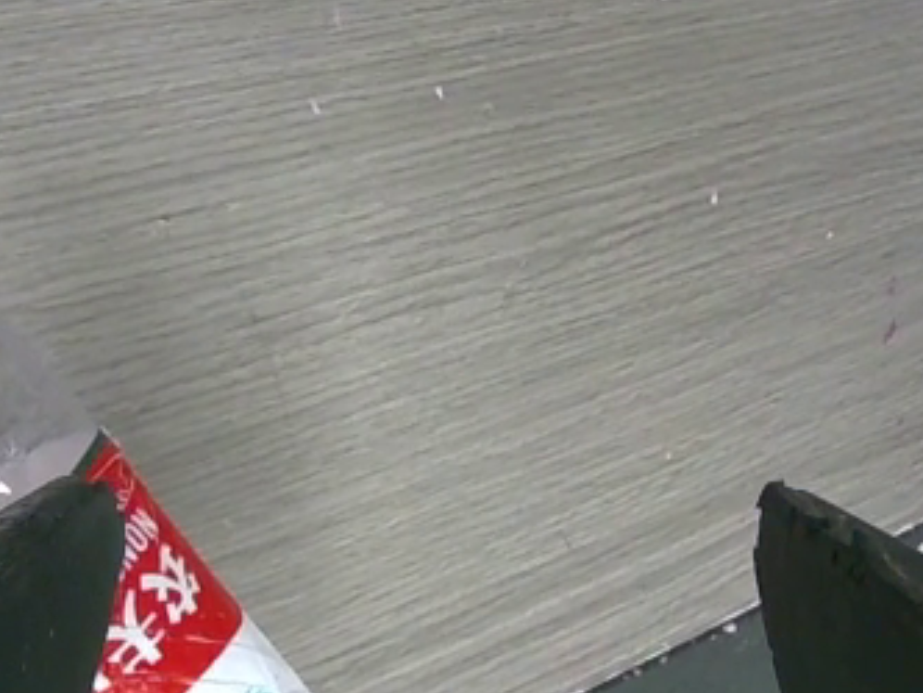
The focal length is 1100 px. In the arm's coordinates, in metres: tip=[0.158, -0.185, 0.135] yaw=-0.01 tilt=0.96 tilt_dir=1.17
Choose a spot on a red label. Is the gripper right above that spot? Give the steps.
Red label: pixel (176, 619)
Going straight down, the gripper lands at: (194, 444)
Error right in the picture ~ -0.018 m
Error up in the picture ~ -0.027 m
Picture right, in the arm's axes = (cos(yaw), sin(yaw)) = (cos(-0.01), sin(-0.01)) = (1.000, -0.010)
Picture up, in the arm's axes = (-sin(yaw), cos(yaw)) = (0.010, 1.000)
Move = error right * picture right + error up * picture up = -0.018 * (1.000, -0.010) + (-0.027) * (0.010, 1.000) = (-0.018, -0.027) m
Target = tip + move = (0.158, -0.185) + (-0.018, -0.027) = (0.140, -0.212) m
Length of the move = sqrt((-0.018)**2 + (-0.027)**2) = 0.032 m
Lined up (within 0.02 m)? 0.032 >= 0.02, so no
